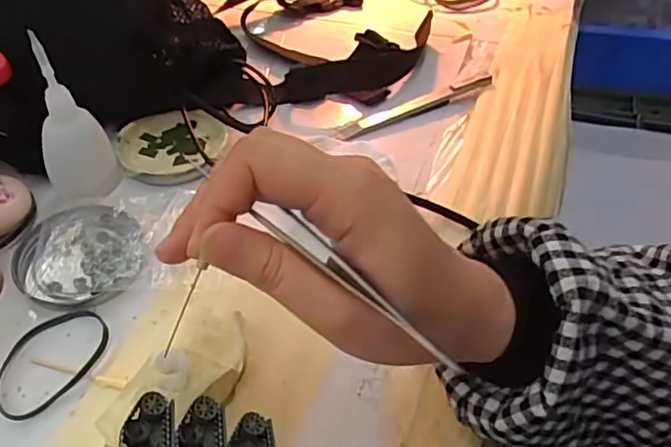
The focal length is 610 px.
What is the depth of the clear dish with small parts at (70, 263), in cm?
37.2
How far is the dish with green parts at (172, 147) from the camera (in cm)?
43.7
